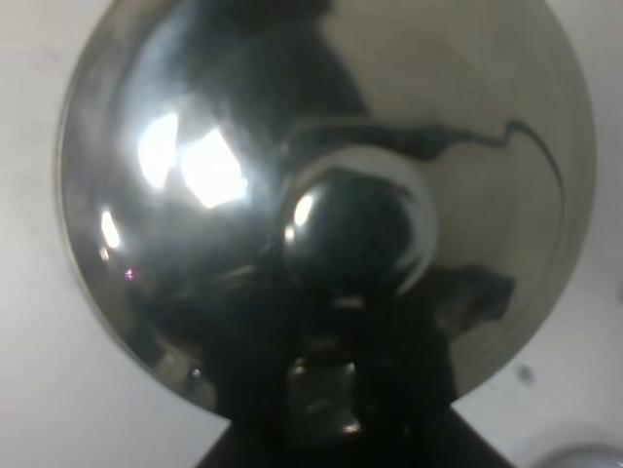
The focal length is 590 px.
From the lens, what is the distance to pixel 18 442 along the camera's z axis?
0.300 meters

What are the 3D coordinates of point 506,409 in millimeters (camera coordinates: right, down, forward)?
(104, 95, 324)

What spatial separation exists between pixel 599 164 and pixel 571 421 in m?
0.140

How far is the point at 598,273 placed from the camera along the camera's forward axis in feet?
1.054

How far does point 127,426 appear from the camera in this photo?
305 millimetres

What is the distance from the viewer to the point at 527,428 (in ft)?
1.071

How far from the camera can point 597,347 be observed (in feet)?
1.069

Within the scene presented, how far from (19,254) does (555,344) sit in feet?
0.916

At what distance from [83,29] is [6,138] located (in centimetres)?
6.3

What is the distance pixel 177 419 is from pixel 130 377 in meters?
0.032

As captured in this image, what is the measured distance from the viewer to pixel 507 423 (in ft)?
1.067

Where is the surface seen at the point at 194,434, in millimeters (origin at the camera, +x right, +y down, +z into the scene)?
(-62, 103, 309)

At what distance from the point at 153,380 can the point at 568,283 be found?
0.221 m

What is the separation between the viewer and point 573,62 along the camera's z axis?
30.2cm

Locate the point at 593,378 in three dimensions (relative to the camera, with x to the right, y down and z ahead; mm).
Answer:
(153, 78, 327)

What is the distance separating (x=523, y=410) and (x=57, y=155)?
10.77 inches

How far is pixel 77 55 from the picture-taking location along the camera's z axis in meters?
0.282

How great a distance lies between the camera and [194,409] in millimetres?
307
